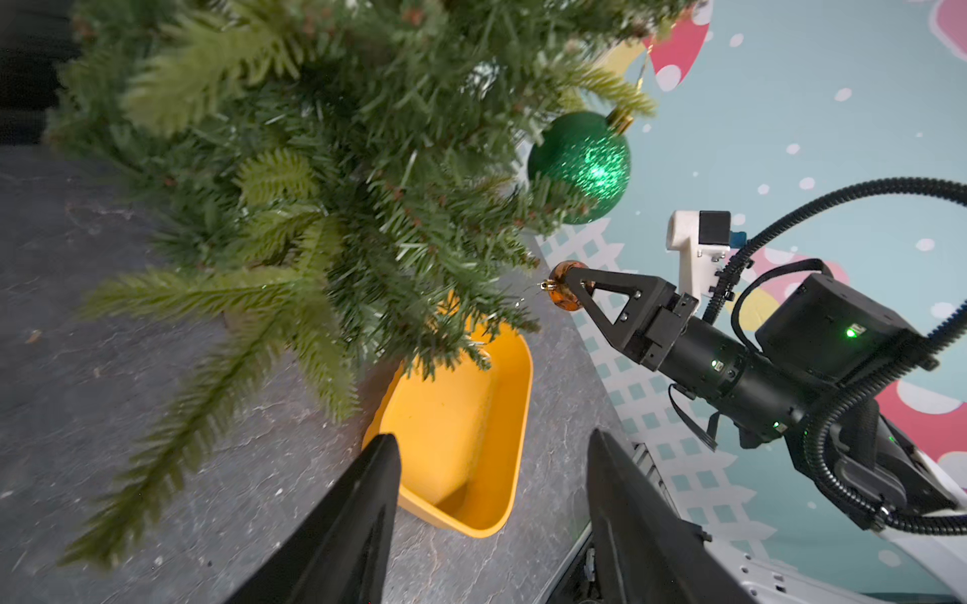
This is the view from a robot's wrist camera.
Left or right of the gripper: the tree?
left
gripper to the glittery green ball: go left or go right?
right
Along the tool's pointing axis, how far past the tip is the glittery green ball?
~11.8 centimeters
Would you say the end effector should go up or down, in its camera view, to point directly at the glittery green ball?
up
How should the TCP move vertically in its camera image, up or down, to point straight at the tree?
up
